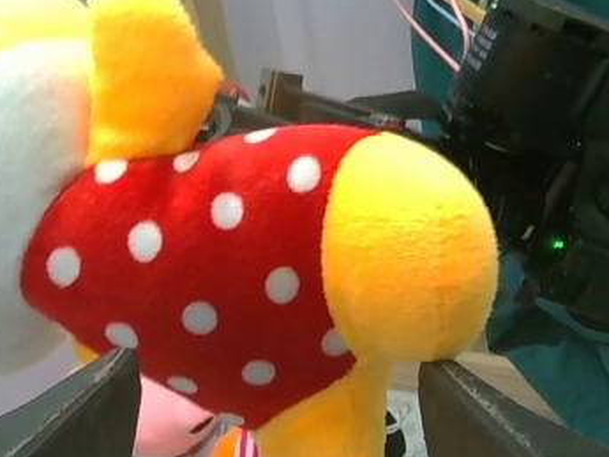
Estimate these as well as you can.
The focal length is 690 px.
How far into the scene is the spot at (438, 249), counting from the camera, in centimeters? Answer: 13.3
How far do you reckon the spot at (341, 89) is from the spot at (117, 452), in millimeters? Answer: 843
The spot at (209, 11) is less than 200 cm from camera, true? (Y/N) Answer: Y
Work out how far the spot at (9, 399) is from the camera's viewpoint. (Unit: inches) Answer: 26.7
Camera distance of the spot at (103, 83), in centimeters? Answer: 16.1
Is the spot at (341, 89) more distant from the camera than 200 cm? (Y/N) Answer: N
